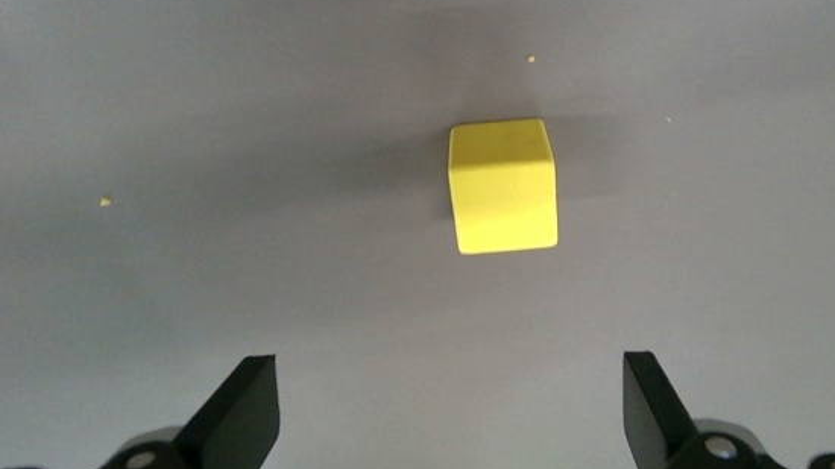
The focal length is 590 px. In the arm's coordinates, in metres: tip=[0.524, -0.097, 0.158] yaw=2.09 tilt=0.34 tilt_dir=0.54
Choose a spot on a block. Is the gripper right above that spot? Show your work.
Block: pixel (504, 185)
Where the gripper would land: (460, 152)
Error right in the picture ~ 0.021 m
Error up in the picture ~ -0.012 m
Picture right, in the arm's axes = (cos(yaw), sin(yaw)) = (cos(2.09), sin(2.09)) = (-0.496, 0.868)
Picture up, in the arm's axes = (-sin(yaw), cos(yaw)) = (-0.868, -0.496)
Move = error right * picture right + error up * picture up = 0.021 * (-0.496, 0.868) + (-0.012) * (-0.868, -0.496) = (0.000, 0.024) m
Goal = tip + move = (0.524, -0.097) + (0.000, 0.024) = (0.524, -0.073) m
Distance to move = sqrt(0.000**2 + 0.024**2) = 0.024 m
Lined up (within 0.02 m)? 0.024 >= 0.02, so no
